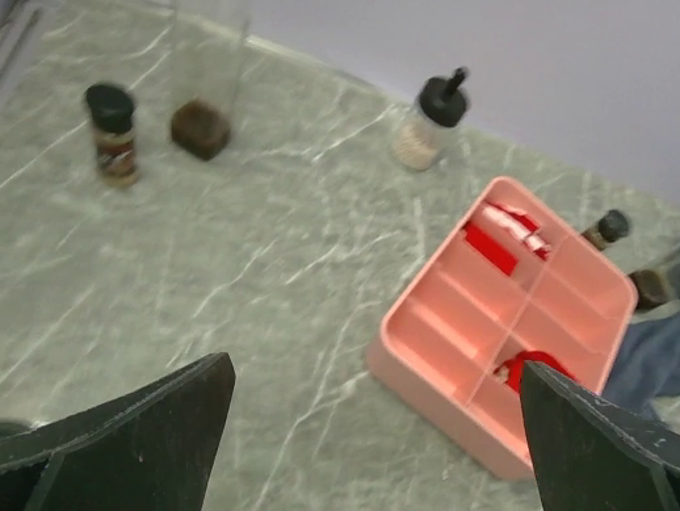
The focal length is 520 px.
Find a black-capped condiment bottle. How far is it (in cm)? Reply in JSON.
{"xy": [110, 104], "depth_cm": 44.6}
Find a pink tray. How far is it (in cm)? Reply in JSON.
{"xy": [464, 318], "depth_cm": 58.7}
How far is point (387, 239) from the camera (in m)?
0.64
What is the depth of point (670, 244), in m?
0.87
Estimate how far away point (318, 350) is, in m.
0.54
